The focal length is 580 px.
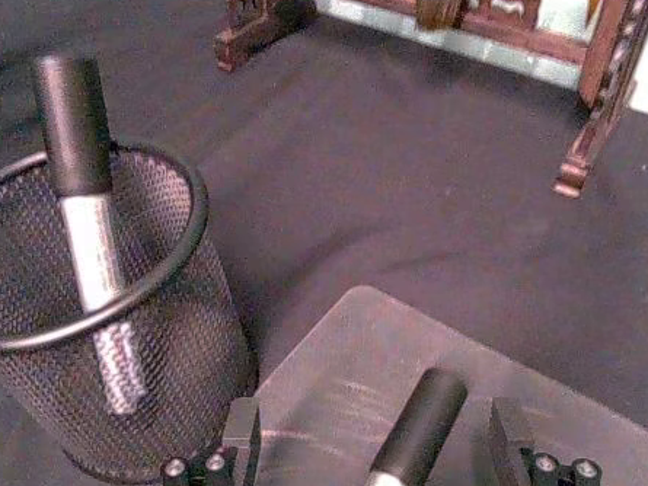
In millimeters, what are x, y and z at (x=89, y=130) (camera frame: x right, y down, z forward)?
(-76, -37, 189)

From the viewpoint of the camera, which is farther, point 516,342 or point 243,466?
point 516,342

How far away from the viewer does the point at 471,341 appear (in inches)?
9.69

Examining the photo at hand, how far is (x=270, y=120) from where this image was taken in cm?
36.9

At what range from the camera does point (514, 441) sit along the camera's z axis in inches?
5.67

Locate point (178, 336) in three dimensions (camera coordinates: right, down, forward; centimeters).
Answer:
(-4.5, 2.9, 17.9)

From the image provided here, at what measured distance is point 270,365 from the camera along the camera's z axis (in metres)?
0.247

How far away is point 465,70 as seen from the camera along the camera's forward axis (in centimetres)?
39.3

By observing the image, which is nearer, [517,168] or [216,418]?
[216,418]

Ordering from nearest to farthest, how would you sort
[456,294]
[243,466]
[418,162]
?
[243,466], [456,294], [418,162]

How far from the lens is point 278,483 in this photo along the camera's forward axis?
8.33 inches

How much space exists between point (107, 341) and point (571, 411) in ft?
0.566

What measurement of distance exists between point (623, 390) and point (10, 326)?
23.4 centimetres

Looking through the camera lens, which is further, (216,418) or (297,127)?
(297,127)

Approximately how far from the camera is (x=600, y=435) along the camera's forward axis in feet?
0.700

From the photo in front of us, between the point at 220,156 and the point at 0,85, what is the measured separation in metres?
0.199

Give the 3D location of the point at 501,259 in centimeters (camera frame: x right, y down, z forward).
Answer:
(8.7, 0.8, 27.6)

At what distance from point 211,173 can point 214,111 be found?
0.215ft

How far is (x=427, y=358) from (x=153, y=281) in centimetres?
13.1

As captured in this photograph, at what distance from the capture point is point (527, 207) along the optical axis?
0.983 feet

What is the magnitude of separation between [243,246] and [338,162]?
8.1 cm

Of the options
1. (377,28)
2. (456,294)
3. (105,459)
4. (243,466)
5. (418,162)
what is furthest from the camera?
(377,28)

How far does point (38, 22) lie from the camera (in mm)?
489
